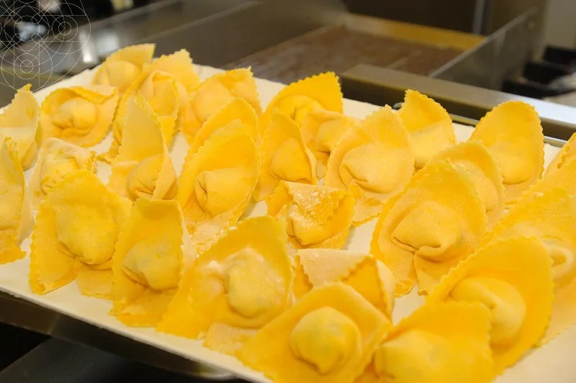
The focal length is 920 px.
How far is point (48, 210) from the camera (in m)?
0.431
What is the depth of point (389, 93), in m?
0.563
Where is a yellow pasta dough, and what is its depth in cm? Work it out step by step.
Location: (429, 226)
Opposite edges: (396, 294), (465, 168)
Size in the image = √((465 - 396)² + (294 - 168)²) = 144 px
Physical size ≈ 6.5 cm
Distance = focal length × physical size / size in the image = 920 × 6.5 / 144 = 41.5 cm
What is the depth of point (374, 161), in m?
0.459
